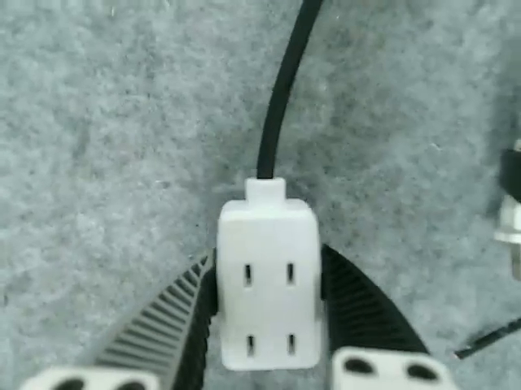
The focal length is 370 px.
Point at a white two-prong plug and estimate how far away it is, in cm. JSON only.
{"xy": [269, 240], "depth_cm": 10.9}
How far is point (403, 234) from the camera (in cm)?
15.0
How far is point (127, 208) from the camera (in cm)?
13.3
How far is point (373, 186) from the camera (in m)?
0.144
